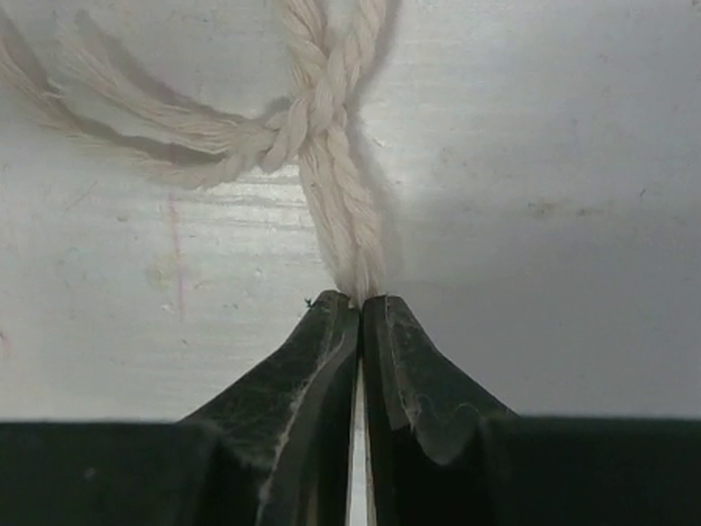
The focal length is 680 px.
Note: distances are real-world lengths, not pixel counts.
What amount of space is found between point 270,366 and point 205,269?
74 mm

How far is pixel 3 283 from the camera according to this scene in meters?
0.18

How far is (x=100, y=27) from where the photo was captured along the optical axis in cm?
15.2

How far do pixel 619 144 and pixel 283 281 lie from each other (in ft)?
0.27

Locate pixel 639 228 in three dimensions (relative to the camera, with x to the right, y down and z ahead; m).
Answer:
(0.060, -0.007, 0.137)

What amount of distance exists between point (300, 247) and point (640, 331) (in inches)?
3.06

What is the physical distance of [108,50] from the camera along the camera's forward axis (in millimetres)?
153

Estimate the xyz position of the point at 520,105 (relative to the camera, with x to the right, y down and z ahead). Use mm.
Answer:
(35, -32, 135)

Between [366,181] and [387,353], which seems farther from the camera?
[366,181]

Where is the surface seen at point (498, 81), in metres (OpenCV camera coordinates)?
(0.030, -0.037, 0.134)

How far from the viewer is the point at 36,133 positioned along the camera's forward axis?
0.544 feet

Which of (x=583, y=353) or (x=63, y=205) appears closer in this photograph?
(x=583, y=353)

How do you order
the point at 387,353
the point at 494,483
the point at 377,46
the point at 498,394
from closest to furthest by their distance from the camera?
the point at 494,483
the point at 387,353
the point at 377,46
the point at 498,394

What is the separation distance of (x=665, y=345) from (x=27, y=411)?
0.564 feet

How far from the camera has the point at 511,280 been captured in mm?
148

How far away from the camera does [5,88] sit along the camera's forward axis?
0.536 ft

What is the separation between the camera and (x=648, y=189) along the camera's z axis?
0.440 feet

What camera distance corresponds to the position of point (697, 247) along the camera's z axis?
0.445 feet

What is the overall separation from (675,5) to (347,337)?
8.6 cm

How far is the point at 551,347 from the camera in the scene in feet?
0.50

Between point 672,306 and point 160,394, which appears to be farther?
point 160,394

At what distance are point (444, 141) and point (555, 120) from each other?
23mm

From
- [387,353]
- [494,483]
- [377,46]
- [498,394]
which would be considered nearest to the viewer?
[494,483]
